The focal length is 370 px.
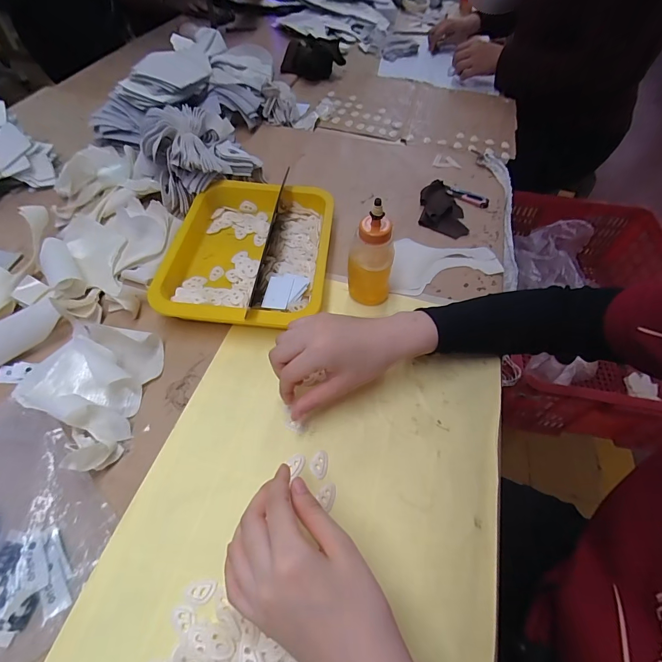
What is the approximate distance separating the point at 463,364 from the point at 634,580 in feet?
0.722

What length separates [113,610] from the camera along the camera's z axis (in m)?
0.284

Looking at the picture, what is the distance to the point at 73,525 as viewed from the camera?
0.997 feet

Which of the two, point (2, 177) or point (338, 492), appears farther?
point (2, 177)

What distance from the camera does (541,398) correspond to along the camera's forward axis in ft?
2.211

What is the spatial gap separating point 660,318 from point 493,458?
7.38 inches

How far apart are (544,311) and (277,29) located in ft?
3.956

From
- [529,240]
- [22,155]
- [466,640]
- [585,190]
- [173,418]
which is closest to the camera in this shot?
[466,640]

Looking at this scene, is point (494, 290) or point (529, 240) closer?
point (494, 290)

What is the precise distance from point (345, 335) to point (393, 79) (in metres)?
0.903

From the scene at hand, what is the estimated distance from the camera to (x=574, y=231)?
832 mm

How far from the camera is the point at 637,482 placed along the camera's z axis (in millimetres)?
307

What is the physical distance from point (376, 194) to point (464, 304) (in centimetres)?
28.3

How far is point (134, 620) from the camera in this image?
11.11 inches

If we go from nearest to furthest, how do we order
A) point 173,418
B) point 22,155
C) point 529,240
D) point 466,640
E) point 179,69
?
point 466,640, point 173,418, point 22,155, point 179,69, point 529,240

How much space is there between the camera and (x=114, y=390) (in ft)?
1.228

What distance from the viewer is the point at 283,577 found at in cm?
21.6

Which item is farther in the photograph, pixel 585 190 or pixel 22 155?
pixel 585 190

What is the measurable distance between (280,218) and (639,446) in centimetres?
81.7

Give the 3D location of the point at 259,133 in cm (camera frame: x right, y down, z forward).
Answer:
(-13.2, -36.6, 68.4)

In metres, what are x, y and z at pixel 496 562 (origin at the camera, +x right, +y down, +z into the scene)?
(0.139, 0.194, 0.310)

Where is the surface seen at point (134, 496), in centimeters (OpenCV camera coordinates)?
(-17.4, 14.6, 32.7)

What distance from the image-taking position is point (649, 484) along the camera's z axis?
29.6cm
